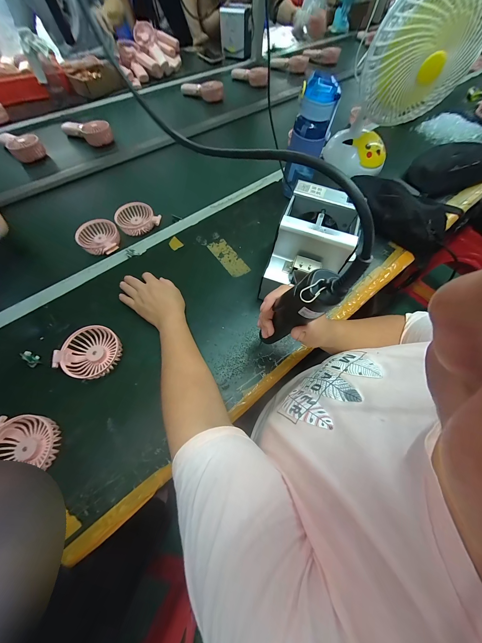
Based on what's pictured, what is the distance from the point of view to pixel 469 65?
1.454 feet

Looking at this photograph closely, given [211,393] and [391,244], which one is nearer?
[211,393]

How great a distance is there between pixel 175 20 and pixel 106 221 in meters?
1.38

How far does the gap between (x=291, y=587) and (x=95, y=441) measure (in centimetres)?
32.7

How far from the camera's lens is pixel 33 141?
62.8 cm

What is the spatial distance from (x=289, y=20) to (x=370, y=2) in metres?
0.84

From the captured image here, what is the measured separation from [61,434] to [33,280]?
1.663 ft

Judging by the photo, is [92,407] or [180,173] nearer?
[92,407]

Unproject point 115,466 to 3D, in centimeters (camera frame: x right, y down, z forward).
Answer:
(-18.6, 21.6, 32.4)

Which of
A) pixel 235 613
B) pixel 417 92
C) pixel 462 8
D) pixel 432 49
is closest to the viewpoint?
pixel 235 613

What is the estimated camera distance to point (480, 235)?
35.56 inches

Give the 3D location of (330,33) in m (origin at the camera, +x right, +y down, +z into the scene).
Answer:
(0.498, -1.603, 1.213)

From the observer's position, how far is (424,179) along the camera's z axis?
0.58 m

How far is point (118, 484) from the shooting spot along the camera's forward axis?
1.038 feet

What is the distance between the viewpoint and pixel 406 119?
52.0 centimetres

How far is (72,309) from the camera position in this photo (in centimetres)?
41.5

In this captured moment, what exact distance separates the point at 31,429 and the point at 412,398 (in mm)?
514

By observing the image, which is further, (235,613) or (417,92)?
(417,92)

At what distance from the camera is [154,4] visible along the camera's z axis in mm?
1054

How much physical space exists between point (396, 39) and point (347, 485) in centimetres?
70.5

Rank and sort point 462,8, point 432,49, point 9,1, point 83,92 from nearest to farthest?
point 462,8, point 432,49, point 9,1, point 83,92

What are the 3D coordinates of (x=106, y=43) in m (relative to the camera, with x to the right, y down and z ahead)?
(-0.506, -1.043, 0.820)

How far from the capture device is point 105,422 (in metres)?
0.35
